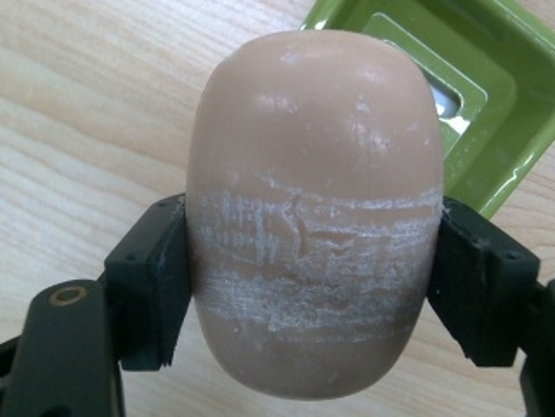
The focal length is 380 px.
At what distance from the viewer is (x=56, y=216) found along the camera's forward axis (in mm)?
174

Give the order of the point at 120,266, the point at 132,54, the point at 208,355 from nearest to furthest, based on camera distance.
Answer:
1. the point at 120,266
2. the point at 132,54
3. the point at 208,355

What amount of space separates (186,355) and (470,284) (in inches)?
6.06

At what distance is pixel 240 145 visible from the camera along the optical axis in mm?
71

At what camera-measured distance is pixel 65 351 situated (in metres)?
0.055

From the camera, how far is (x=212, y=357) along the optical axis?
19.0 cm

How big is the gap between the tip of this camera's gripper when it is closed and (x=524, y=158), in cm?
8.4

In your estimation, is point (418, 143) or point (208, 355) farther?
point (208, 355)

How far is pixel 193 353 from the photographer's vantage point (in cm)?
18.9

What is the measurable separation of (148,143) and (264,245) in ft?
0.369

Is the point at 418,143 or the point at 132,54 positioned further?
the point at 132,54

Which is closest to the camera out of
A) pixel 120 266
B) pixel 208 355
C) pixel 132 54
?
pixel 120 266

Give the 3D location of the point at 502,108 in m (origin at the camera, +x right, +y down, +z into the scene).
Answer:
(0.090, -0.040, 0.148)

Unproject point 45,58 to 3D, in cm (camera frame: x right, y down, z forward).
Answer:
(-9.7, -6.3, 15.9)

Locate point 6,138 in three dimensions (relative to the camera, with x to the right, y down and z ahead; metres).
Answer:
(-0.119, -0.031, 0.166)

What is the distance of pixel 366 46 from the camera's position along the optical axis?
7.1 cm

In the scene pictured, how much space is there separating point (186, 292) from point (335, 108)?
5.2 cm

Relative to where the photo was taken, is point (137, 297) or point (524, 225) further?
point (524, 225)

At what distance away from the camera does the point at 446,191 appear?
0.515ft

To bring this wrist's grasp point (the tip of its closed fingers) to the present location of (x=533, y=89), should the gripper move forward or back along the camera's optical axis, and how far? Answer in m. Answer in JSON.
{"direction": "forward", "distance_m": 0.024}

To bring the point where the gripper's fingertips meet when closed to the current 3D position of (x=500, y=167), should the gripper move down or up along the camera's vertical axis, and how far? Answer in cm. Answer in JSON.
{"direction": "up", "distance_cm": 2.2}

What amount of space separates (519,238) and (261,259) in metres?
0.154

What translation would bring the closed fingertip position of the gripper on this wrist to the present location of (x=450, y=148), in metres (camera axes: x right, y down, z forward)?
(0.061, -0.031, 0.043)

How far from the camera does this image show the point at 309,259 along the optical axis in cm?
7.3

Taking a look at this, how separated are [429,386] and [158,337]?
0.570 ft

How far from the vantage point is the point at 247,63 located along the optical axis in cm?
7.1

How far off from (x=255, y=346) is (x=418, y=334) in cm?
13.2
